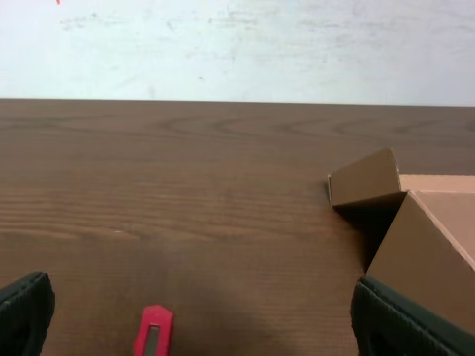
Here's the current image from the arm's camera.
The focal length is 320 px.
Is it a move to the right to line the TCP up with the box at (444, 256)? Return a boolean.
true

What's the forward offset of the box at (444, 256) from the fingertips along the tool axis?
90 millimeters

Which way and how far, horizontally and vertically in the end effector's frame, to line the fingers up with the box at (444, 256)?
156 millimeters right / 61 millimeters down

